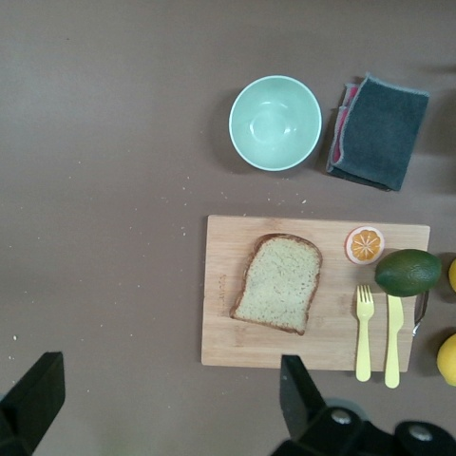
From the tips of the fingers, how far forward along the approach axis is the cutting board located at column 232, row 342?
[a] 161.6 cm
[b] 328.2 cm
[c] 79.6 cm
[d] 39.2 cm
d
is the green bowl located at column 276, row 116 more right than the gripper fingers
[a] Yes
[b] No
a
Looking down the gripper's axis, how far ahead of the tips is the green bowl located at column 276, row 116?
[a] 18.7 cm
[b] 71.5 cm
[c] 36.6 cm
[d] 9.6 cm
c
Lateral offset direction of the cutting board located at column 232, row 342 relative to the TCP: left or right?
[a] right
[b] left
a
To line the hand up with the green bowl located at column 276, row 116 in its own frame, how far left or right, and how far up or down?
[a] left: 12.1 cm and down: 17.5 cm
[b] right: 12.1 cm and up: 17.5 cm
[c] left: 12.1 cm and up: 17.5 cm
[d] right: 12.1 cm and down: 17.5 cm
b
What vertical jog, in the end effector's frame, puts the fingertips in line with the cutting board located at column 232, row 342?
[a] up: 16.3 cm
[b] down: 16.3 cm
b
